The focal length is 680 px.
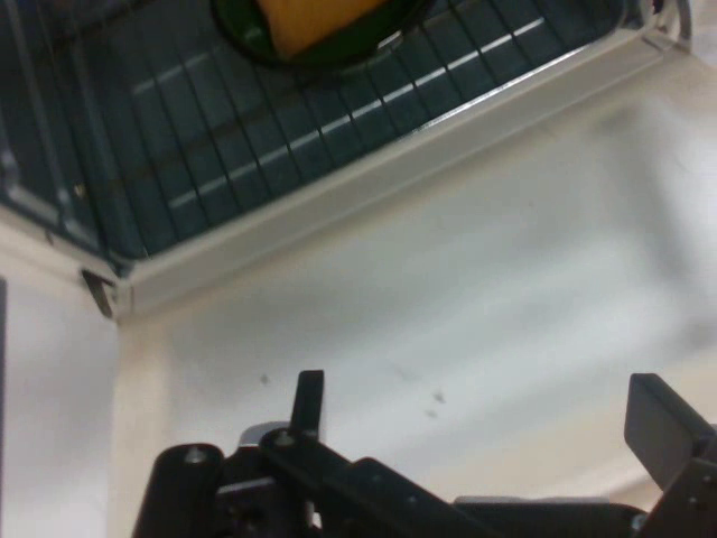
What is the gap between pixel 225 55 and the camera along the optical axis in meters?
0.55

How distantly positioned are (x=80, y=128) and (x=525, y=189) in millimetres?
339

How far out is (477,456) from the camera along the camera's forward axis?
41.6 cm

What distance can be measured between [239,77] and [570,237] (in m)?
0.28

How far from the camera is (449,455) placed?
16.52 inches

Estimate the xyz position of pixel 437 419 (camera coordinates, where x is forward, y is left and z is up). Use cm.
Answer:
(42.5, -4.9, -9.5)

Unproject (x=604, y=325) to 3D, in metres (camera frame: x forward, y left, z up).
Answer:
(0.420, -0.151, -0.035)

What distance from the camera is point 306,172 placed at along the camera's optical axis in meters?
0.49

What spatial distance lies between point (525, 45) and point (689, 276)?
193 millimetres

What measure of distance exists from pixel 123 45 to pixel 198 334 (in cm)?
26.6

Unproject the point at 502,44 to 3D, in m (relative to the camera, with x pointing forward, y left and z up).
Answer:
(0.485, -0.102, 0.159)

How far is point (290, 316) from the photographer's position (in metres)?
0.47

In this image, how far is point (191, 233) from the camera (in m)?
0.50

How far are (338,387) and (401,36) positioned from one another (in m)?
0.24

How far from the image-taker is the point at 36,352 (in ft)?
1.65

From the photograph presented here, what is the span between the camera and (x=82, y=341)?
49.7cm

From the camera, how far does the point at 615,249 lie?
1.423 ft

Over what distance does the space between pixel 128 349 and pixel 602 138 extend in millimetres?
359
